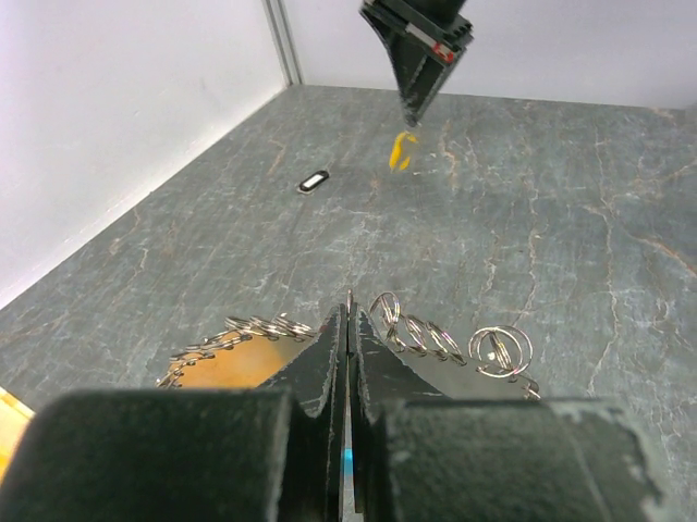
Does the point at (374, 52) or the point at (47, 174) sit farther from the camera?
a: the point at (47, 174)
b: the point at (374, 52)
=> b
From the camera's point of view, is the point at (376, 251) or the point at (139, 124) farther away?
a: the point at (139, 124)
b: the point at (376, 251)
=> a
What's the spatial distance between the point at (553, 83) and the point at (139, 124)?
a: 0.65 m
b: 0.36 m
=> a
Of the point at (553, 83) and the point at (247, 77), which has the smaller depth?
a: the point at (553, 83)
b: the point at (247, 77)
=> a
I'd like the distance from the camera to the point at (624, 353).
a: 0.34 m
b: 1.32 m
c: 0.67 m
=> a
What distance separates the point at (247, 77) from the point at (374, 52)?
a: 0.48 m
b: 0.24 m
c: 0.12 m
=> b
Using depth, how far is the point at (624, 353) from the point at (376, 251)?
a: 0.25 m
b: 0.16 m
=> a
